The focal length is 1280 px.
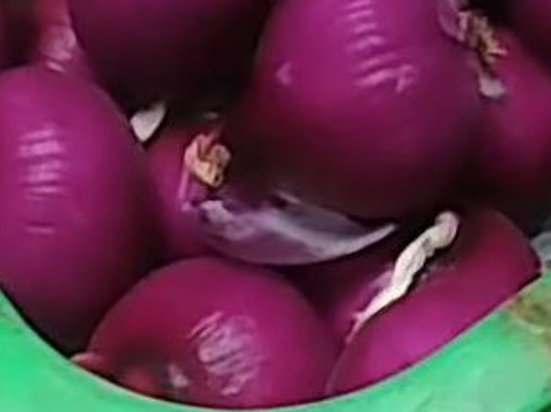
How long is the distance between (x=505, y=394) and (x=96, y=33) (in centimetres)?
33.9

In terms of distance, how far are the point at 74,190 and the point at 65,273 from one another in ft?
0.099

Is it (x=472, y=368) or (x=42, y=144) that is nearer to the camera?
(x=472, y=368)

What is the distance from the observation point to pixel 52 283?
47.0cm

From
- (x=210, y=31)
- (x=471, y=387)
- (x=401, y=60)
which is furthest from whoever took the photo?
(x=210, y=31)

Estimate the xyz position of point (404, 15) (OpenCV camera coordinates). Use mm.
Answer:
(45, -67, 448)

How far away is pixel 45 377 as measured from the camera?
0.209m

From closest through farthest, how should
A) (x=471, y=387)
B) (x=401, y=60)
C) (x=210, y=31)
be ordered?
(x=471, y=387)
(x=401, y=60)
(x=210, y=31)

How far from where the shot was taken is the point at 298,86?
17.88 inches

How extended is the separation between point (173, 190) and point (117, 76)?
51 mm

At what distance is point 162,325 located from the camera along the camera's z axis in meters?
0.448

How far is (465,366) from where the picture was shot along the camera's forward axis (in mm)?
204

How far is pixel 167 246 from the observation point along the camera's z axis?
0.505 metres

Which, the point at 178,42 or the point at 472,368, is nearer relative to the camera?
the point at 472,368

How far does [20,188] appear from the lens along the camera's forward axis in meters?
0.467

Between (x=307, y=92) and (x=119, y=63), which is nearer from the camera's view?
(x=307, y=92)

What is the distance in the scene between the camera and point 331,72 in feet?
1.478

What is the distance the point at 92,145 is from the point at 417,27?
12.5cm

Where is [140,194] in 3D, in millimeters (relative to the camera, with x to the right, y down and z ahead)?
(-52, -4, 501)

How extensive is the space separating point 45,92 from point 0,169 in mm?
33

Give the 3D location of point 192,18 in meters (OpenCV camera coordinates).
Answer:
(-0.031, -0.072, 0.493)

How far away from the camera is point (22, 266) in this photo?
0.469 meters

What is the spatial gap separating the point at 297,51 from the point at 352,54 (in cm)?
2.0
